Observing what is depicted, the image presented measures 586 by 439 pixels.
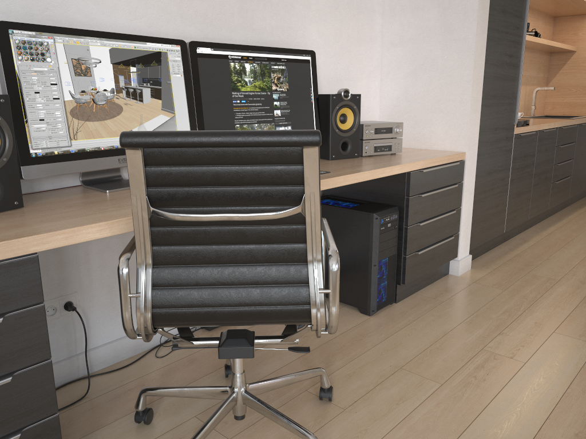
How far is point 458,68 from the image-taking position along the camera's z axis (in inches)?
113

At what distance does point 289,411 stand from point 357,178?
98 cm

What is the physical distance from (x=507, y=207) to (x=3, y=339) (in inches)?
128

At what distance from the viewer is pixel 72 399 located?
1843 millimetres

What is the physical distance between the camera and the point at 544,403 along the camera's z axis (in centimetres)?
180

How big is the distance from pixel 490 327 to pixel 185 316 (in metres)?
1.61

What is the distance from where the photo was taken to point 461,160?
290 cm

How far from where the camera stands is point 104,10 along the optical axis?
184cm

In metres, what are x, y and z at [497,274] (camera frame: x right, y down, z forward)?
(1.25, 0.33, 3.11)

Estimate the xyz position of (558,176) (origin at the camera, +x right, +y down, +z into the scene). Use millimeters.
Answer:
(2306, -370, 4403)

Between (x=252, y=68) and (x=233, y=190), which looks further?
(x=252, y=68)

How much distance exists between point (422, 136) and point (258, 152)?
2094 millimetres

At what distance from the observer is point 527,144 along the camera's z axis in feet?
12.1

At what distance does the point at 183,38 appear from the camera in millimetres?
2103

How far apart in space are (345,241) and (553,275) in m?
1.44

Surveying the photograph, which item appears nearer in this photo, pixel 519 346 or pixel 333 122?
pixel 519 346

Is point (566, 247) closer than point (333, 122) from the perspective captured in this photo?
No

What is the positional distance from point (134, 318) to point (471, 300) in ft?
5.65

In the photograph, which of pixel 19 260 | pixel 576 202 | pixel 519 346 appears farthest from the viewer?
pixel 576 202

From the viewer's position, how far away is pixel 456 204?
2.94 metres

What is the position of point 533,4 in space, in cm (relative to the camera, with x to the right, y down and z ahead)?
(222, -198, 469)

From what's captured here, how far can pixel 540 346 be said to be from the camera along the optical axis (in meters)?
2.21

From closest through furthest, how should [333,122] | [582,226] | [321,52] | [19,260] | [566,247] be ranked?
[19,260] < [333,122] < [321,52] < [566,247] < [582,226]
